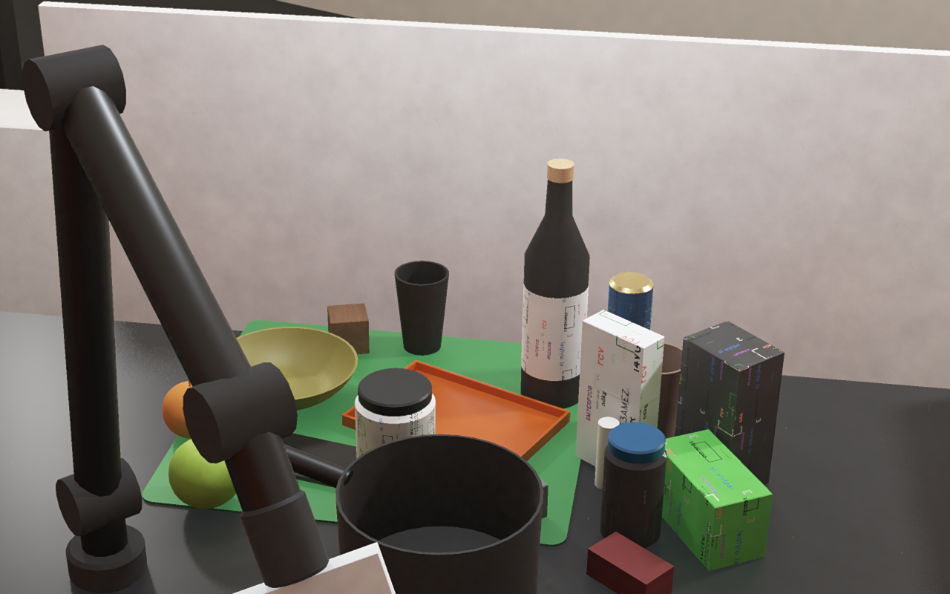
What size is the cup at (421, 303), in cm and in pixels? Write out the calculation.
Physical size ≈ 12.0 cm
Edge pixels: (421, 260), (421, 355)
Size in pixels = 355 - 260 = 95 px
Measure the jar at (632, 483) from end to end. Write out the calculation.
Physical size ≈ 12.0 cm
Edge pixels: (628, 538), (638, 422)
Size in pixels = sqrt((638 - 628)^2 + (538 - 422)^2) = 116 px
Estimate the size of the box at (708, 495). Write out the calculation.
Physical size ≈ 15.1 cm
Edge pixels: (665, 444), (761, 557)
Size in pixels = sqrt((761 - 665)^2 + (557 - 444)^2) = 148 px
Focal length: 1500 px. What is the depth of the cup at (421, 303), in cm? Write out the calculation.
Depth = focal length * physical size / size in pixels = 1500 * 12.0 / 95 = 189.5 cm
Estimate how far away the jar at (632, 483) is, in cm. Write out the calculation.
Depth = focal length * physical size / size in pixels = 1500 * 12.0 / 116 = 155.2 cm
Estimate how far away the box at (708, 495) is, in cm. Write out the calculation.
Depth = focal length * physical size / size in pixels = 1500 * 15.1 / 148 = 153.0 cm
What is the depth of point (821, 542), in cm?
156.8
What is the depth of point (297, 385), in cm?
182.4
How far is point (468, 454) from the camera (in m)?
1.53
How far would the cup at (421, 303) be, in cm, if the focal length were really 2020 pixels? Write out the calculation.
Depth = focal length * physical size / size in pixels = 2020 * 12.0 / 95 = 255.2 cm
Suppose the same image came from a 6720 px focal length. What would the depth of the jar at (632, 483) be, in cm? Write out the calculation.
Depth = focal length * physical size / size in pixels = 6720 * 12.0 / 116 = 695.2 cm
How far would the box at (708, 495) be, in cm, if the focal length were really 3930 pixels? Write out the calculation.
Depth = focal length * physical size / size in pixels = 3930 * 15.1 / 148 = 401.0 cm
